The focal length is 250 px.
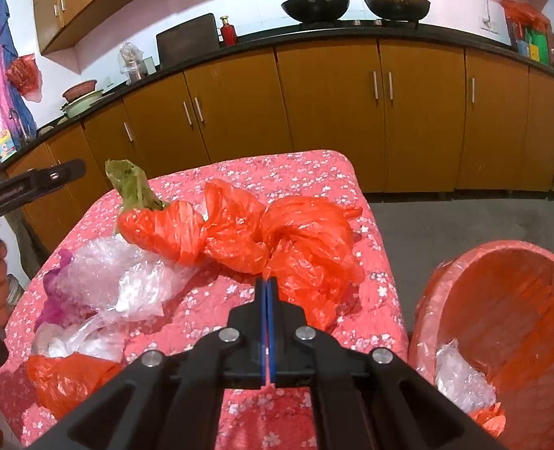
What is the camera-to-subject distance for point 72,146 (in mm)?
973

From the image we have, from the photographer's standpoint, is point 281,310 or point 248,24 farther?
point 248,24

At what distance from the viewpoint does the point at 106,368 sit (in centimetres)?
11.8

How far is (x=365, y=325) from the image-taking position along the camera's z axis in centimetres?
16.7

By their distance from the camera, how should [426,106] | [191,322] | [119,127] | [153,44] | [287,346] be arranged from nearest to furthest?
[287,346] → [191,322] → [426,106] → [119,127] → [153,44]

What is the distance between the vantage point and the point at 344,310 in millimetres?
182

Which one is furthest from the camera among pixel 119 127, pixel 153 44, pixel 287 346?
pixel 153 44

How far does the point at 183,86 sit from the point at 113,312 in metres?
0.981

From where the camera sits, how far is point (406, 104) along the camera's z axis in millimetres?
772

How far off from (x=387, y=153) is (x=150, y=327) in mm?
1003

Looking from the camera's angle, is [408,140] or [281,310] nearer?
[281,310]

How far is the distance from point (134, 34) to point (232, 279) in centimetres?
190.1

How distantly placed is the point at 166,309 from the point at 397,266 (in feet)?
2.648

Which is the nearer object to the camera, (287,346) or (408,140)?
(287,346)

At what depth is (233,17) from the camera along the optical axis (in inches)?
41.40

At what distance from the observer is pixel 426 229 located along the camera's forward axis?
2.962 ft

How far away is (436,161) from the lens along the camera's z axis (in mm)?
886

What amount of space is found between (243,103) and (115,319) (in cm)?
91.0

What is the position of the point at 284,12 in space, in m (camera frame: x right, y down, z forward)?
(0.058, -1.192, 1.008)

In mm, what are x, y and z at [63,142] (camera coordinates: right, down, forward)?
(-1145, -453, 907)

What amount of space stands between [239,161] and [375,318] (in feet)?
1.169

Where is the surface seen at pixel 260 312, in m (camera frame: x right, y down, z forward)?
(-0.006, 0.035, 0.094)

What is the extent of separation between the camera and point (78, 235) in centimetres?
37.0
